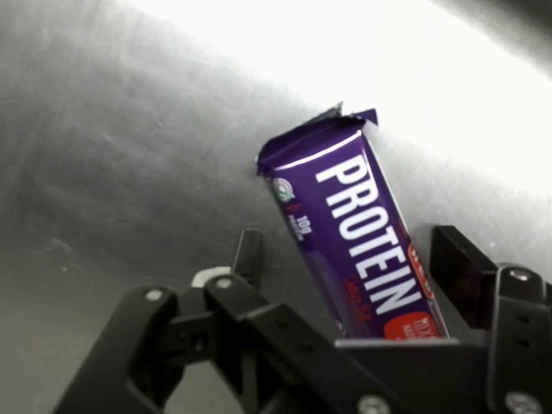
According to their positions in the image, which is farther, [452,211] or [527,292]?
[452,211]

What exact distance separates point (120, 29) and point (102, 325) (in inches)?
4.49

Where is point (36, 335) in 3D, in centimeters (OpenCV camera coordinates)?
(-9.6, 5.1, 16.7)

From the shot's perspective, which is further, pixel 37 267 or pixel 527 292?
pixel 37 267

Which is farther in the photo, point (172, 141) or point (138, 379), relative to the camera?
point (172, 141)

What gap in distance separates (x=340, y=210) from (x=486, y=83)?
0.075m

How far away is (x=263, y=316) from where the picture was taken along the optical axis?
0.315 ft

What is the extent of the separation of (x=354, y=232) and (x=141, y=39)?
103 millimetres

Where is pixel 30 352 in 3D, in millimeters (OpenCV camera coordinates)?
(-99, 59, 168)

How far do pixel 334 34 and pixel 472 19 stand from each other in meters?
0.051

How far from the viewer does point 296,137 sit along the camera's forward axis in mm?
142

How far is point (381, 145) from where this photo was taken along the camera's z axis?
161mm

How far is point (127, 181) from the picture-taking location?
0.159 m

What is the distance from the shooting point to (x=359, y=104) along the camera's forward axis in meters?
0.158

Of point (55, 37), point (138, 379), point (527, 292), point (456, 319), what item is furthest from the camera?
point (456, 319)

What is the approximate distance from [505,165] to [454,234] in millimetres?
37

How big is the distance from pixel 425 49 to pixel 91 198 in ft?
0.452

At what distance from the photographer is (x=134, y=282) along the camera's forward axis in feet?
0.545

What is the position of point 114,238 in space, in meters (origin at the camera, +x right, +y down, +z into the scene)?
(-0.063, 0.012, 0.163)

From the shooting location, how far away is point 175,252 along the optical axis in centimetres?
16.5

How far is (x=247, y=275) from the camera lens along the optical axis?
0.128 m

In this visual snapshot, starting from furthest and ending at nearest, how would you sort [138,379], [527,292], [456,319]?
[456,319], [527,292], [138,379]

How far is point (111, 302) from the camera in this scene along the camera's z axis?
167 mm
